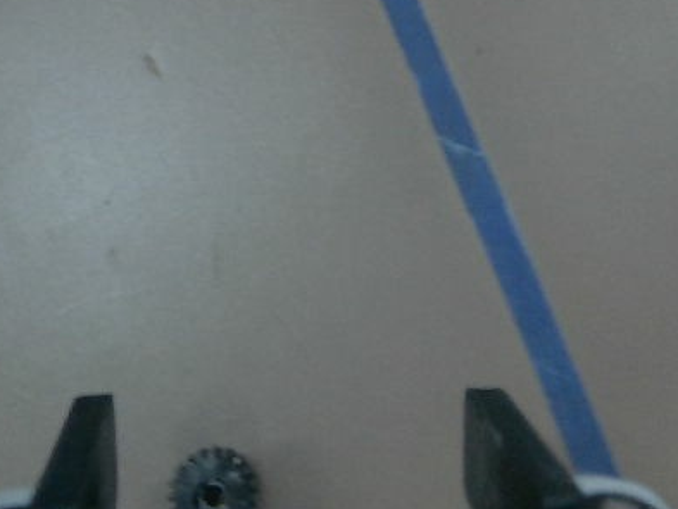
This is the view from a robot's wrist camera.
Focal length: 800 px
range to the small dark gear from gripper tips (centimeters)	6
